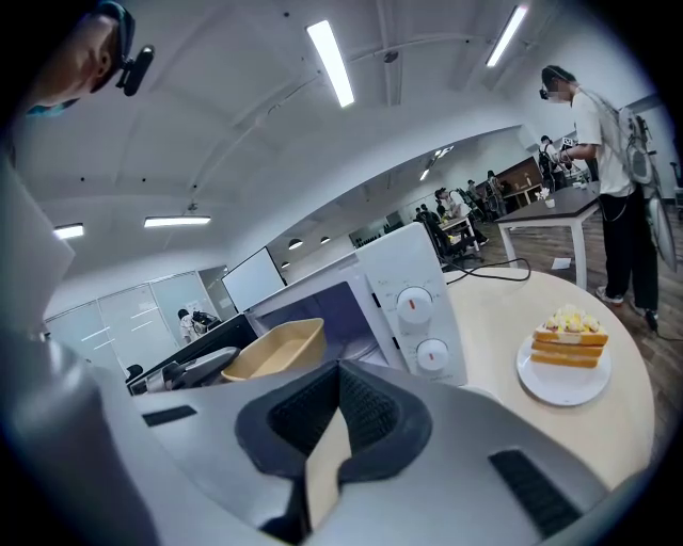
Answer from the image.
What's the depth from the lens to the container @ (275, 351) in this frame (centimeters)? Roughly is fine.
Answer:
25 cm
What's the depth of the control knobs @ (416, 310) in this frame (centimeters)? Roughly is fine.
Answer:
16 cm
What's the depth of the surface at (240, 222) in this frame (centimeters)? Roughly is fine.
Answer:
314 cm
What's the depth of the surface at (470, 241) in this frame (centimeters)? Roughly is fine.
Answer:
224 cm
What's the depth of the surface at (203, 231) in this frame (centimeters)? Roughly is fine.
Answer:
308 cm
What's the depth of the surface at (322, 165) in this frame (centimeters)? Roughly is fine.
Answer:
254 cm
